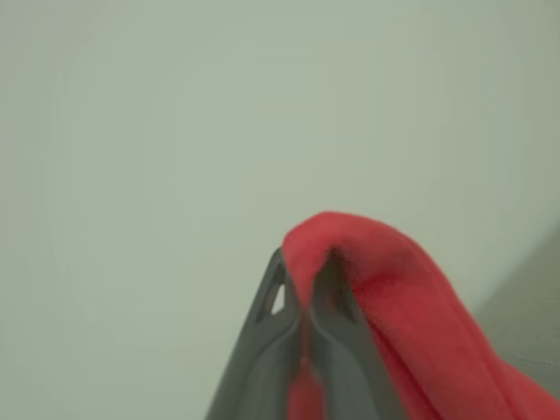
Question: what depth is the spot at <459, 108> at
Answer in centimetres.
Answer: 69.0

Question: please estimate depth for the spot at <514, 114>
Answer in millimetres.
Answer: 775

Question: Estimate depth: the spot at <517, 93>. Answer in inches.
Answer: 30.7

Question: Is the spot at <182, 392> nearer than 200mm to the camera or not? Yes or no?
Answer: no

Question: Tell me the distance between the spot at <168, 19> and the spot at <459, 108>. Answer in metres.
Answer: 0.488

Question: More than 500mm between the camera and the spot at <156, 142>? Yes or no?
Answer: no

